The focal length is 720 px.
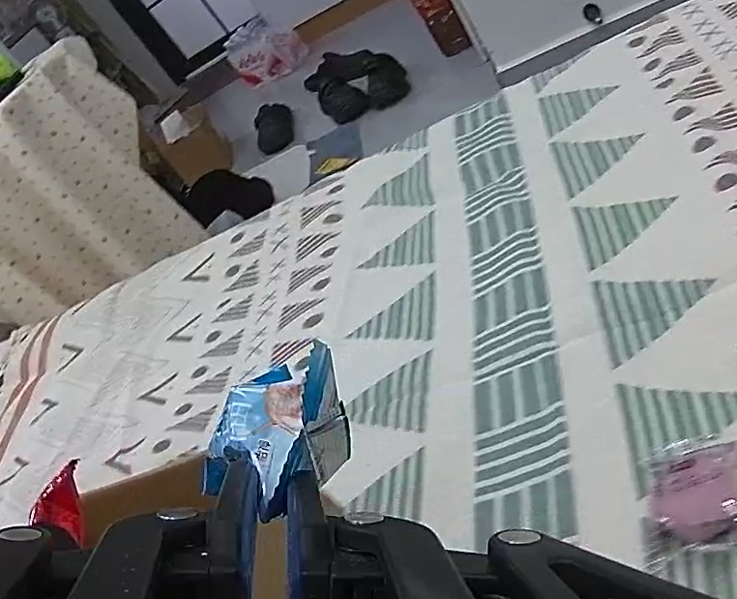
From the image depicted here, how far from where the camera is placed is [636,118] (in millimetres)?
521

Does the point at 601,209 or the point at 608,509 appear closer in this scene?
the point at 608,509

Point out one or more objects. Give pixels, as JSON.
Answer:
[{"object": "blue packet", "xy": [275, 417]}]

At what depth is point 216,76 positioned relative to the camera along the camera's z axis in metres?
3.168

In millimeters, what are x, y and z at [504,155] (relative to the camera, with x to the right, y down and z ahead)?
(115, -120, 589)

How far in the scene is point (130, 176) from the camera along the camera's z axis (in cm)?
107.0

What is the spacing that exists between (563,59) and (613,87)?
1.065 m

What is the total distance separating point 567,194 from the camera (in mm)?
508

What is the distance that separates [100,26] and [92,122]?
8.383ft

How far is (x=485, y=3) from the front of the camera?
5.086 ft

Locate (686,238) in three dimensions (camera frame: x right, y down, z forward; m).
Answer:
(0.196, -0.037, 0.411)

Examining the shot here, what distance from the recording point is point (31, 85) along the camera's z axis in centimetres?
95.9

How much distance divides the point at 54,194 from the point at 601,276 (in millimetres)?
807

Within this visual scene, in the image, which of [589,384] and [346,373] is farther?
[346,373]

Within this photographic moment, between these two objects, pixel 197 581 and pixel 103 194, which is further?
pixel 103 194

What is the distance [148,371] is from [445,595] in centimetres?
63.8

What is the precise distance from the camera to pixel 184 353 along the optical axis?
666 mm

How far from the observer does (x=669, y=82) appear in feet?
1.705
